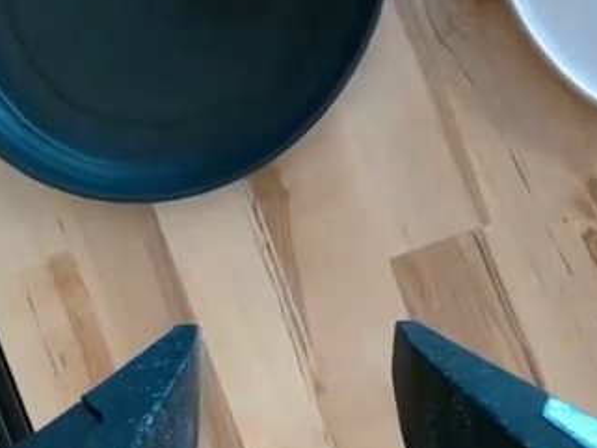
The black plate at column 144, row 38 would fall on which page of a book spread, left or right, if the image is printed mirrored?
Right
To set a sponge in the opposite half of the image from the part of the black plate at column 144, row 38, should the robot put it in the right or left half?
Right
